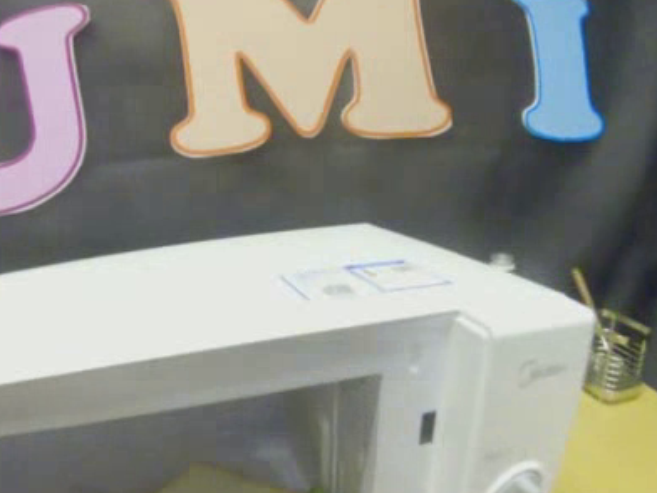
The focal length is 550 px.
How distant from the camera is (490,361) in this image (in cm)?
24.7

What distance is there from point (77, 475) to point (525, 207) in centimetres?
67.3

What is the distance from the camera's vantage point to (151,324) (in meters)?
0.25

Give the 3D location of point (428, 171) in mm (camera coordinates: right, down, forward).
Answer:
(130, -113, 686)

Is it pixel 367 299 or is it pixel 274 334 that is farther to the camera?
pixel 367 299

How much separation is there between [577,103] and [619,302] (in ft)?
1.20

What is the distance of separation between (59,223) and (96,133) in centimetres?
13.0

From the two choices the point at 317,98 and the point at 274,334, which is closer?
the point at 274,334

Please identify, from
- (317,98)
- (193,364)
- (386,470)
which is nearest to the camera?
(193,364)

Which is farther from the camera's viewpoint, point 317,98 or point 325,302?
point 317,98

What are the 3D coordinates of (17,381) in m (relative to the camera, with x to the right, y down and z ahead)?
(-0.128, 0.058, 0.189)

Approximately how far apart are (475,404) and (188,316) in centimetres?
15.4

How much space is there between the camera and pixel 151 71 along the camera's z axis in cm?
57.3

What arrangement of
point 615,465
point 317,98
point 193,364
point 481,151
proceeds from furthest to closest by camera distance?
point 481,151 → point 317,98 → point 615,465 → point 193,364

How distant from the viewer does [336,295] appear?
0.29 m

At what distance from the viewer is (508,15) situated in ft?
2.19

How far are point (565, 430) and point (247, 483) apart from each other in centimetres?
22.3

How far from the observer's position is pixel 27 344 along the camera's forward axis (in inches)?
9.00

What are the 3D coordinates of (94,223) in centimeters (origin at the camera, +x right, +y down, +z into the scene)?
(-26.7, -4.0, 59.0)

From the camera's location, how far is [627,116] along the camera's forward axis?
73.9 centimetres

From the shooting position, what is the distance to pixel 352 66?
0.63 metres

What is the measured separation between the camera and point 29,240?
0.57 meters

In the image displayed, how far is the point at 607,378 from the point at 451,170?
13.99 inches
